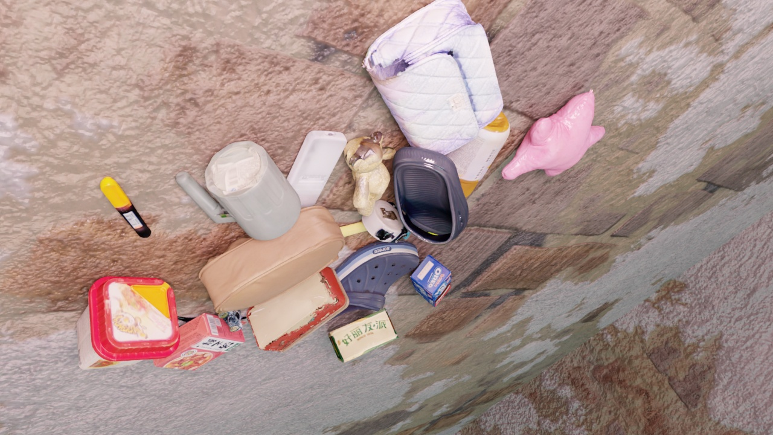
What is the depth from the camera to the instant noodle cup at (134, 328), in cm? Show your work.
Edges: (76, 324), (178, 324)
True size across the line of sight ≈ 14.2 cm
Size in pixels = 178 - 76 = 102 px
Focal length ≈ 550 px
Distance from the camera = focal length × true size / size in pixels = 550 × 14.2 / 102 = 76.6 cm
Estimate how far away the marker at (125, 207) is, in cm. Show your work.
Edges: (103, 178), (149, 236)
True size across the line of sight ≈ 8.8 cm
Size in pixels = √((149 - 103)² + (236 - 178)²) = 74 px
Distance from the camera = focal length × true size / size in pixels = 550 × 8.8 / 74 = 65.4 cm
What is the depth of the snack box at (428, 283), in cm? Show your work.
Edges: (418, 265), (448, 291)
True size across the line of sight ≈ 7.8 cm
Size in pixels = √((448 - 418)² + (291 - 265)²) = 40 px
Distance from the camera = focal length × true size / size in pixels = 550 × 7.8 / 40 = 107.2 cm
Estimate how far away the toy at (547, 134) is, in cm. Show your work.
Edges: (501, 175), (594, 115)
True size across the line of sight ≈ 17.8 cm
Size in pixels = √((594 - 501)² + (175 - 115)²) = 111 px
Distance from the camera = focal length × true size / size in pixels = 550 × 17.8 / 111 = 88.2 cm
